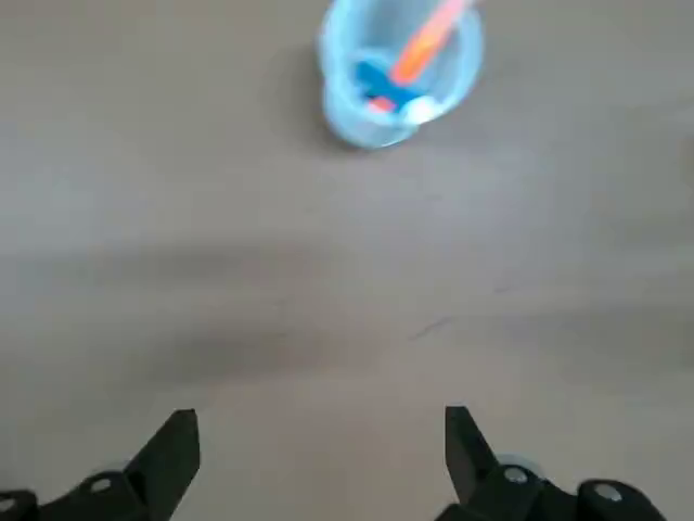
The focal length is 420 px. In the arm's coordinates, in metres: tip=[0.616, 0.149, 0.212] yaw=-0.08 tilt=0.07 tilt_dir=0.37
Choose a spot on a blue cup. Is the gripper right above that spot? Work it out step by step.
Blue cup: pixel (362, 29)
Where the gripper would land: (324, 305)
Gap right in the picture ≈ 0.029 m
Gap up in the picture ≈ 0.198 m
Picture right, in the arm's axes = (cos(yaw), sin(yaw)) = (cos(-0.08), sin(-0.08)) = (0.997, -0.080)
Picture up, in the arm's axes = (-sin(yaw), cos(yaw)) = (0.080, 0.997)
Move = gap right × picture right + gap up × picture up = 0.029 × (0.997, -0.080) + 0.198 × (0.080, 0.997) = (0.045, 0.195) m
Goal = tip + move = (0.616, 0.149) + (0.045, 0.195) = (0.661, 0.344) m
Length of the move = √(0.045² + 0.195²) = 0.200 m
Lined up (within 0.02 m)? 0.200 ≥ 0.02, so no
